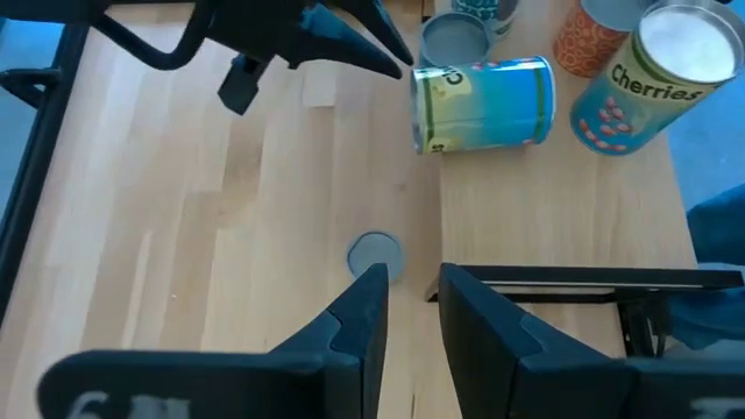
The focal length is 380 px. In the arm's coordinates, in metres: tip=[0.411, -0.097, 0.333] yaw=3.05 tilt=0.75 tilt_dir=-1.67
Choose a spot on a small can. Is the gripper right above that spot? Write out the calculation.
Small can: at (373, 251)
Where the gripper would land: (386, 348)
Offset right in the image ≈ -0.014 m
Offset up in the image ≈ 0.101 m
Image right, in the arm's axes = (cos(yaw), sin(yaw)) = (cos(3.05), sin(3.05)) = (-0.996, 0.091)
Image up, in the arm's axes = (-sin(yaw), cos(yaw)) = (-0.091, -0.996)
Move = offset right · image right + offset up · image up = -0.014 · (-0.996, 0.091) + 0.101 · (-0.091, -0.996) = (0.005, -0.102) m
New position = tip + move = (0.411, -0.097) + (0.005, -0.102) = (0.416, -0.199) m
Length of the move = √(0.005² + (-0.102)²) = 0.102 m
Lined up (within 0.02 m)? 0.102 ≥ 0.02, so no
